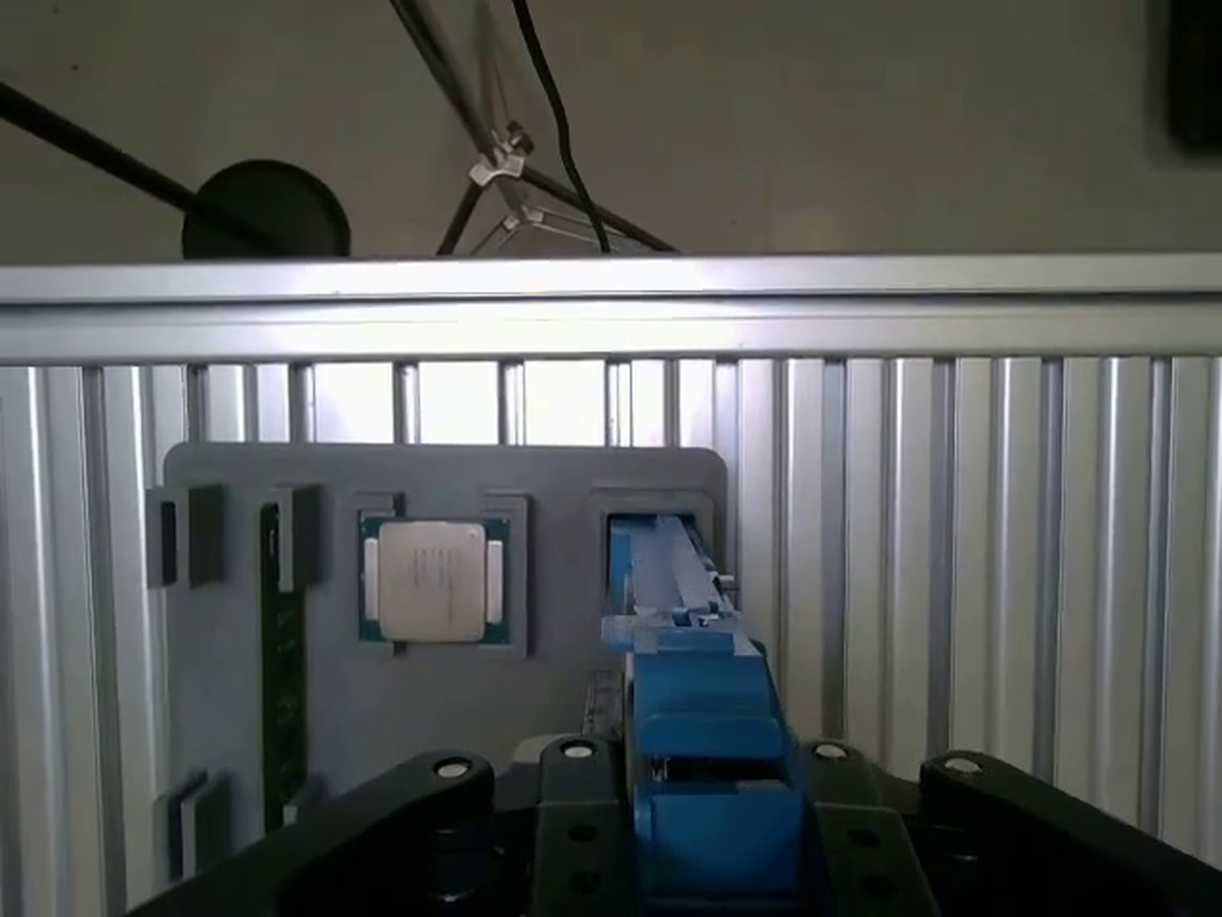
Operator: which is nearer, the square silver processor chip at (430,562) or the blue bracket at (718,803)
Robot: blue bracket
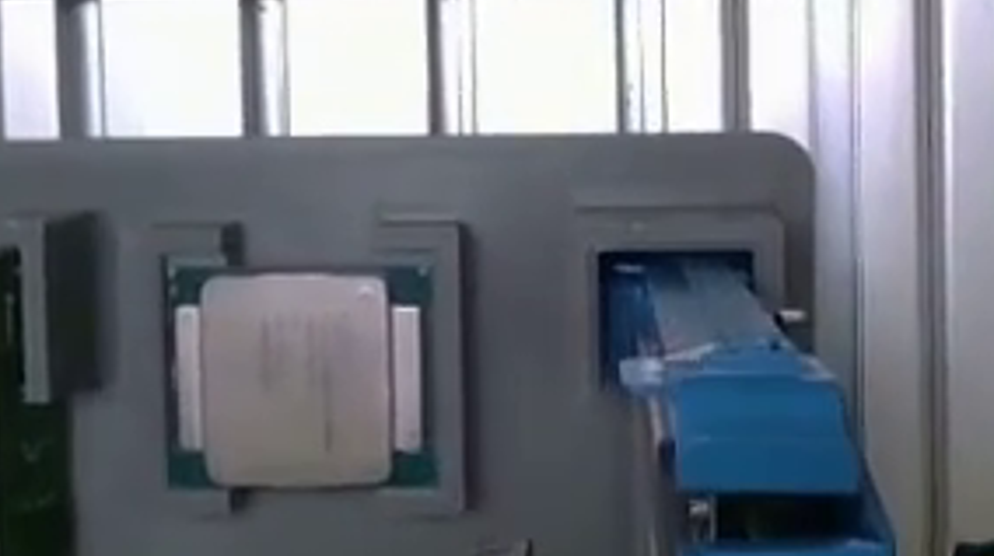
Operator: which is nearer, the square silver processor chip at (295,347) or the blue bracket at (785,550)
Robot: blue bracket
